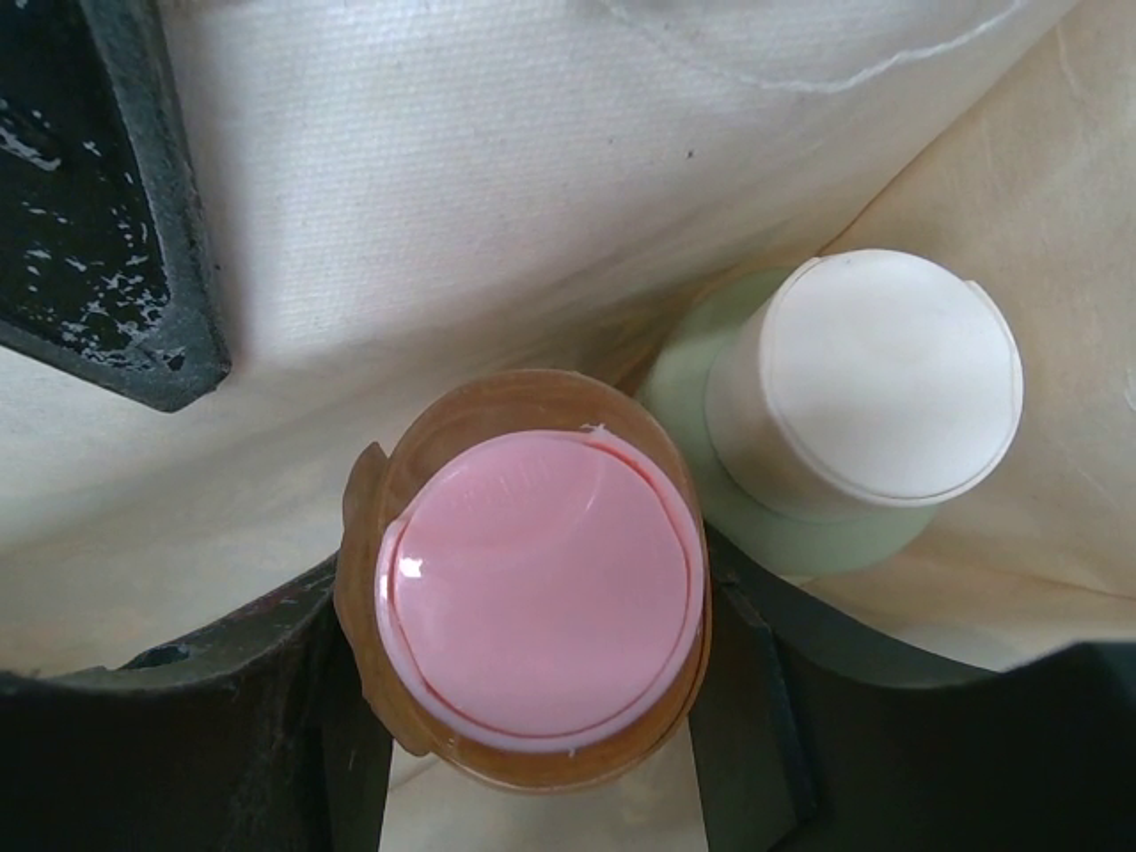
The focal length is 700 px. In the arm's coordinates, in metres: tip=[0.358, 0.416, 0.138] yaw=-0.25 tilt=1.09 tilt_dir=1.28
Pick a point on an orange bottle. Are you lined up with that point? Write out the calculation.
Orange bottle: at (535, 613)
Spot straight below the gripper: (550, 526)
Gap right in the picture ≈ -0.006 m
Gap up in the picture ≈ -0.016 m
Picture right, in the arm's axes = (cos(yaw), sin(yaw)) = (cos(-0.25), sin(-0.25)) = (0.969, -0.247)
Picture up, in the arm's axes = (-sin(yaw), cos(yaw)) = (0.247, 0.969)
Move = gap right × picture right + gap up × picture up = -0.006 × (0.969, -0.247) + (-0.016) × (0.247, 0.969) = (-0.010, -0.014) m
New position = tip + move = (0.358, 0.416) + (-0.010, -0.014) = (0.348, 0.402) m
Length of the move = √((-0.010)² + (-0.014)²) = 0.017 m
Lined up (within 0.02 m)? 0.017 < 0.02, so yes
